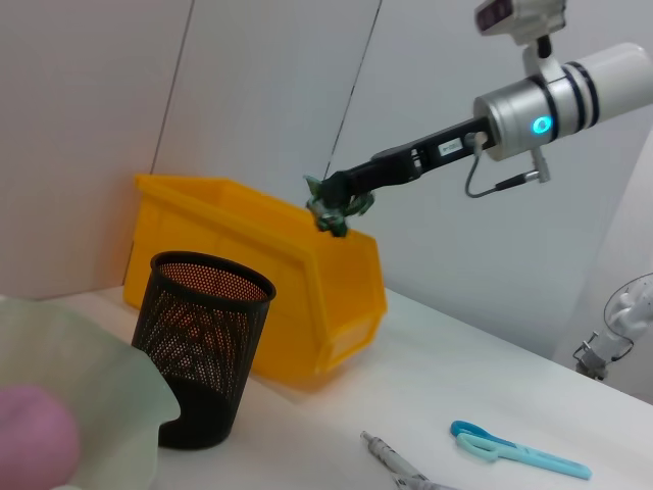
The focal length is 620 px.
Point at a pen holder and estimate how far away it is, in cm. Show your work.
Position in the image: (202, 346)
Endpoints: (170, 448), (218, 258)
Size in the image = √((218 - 170)² + (448 - 258)²) = 196 px
True size ≈ 12.8 cm
Depth = focal length × true size / size in the image = 620 × 12.8 / 196 = 40.5 cm
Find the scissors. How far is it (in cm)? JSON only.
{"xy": [516, 450], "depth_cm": 51.6}
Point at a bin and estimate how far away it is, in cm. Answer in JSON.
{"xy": [306, 306], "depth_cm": 47.7}
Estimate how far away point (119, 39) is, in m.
0.494
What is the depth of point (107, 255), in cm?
56.5
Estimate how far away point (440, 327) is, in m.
0.804
